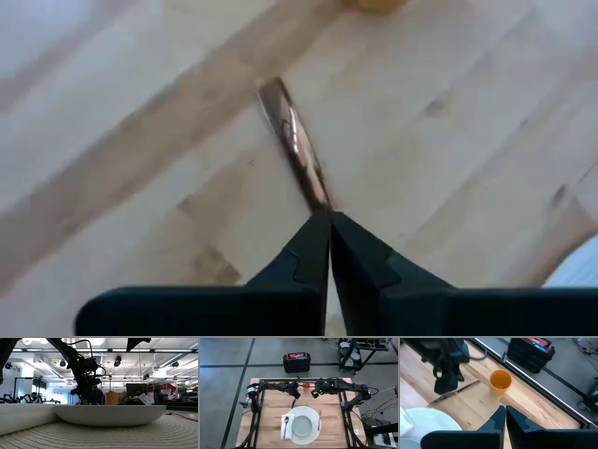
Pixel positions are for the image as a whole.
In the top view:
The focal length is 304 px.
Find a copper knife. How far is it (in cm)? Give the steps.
Location: (298, 153)
Endpoints: (286, 152), (309, 140)
Size in the image = √((309 - 286)² + (152 - 140)²) = 26 px
True size ≈ 1.3 cm
Distance = focal length · true size / size in the image = 304 · 1.3 / 26 = 15.2 cm
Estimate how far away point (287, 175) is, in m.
0.153
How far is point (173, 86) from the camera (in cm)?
14.5
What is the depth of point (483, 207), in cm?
17.2
